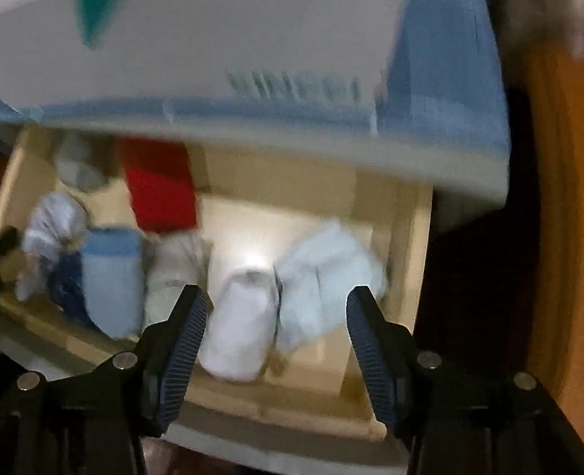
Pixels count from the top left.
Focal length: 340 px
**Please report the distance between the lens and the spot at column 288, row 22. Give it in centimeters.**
11.0 centimeters

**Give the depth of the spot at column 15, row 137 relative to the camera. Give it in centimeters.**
28.3 centimeters

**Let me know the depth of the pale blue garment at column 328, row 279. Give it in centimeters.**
27.7 centimeters

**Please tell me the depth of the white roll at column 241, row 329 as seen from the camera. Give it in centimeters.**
25.3 centimeters

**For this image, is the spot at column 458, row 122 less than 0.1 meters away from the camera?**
No

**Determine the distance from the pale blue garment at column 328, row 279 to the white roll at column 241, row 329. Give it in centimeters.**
8.0 centimeters

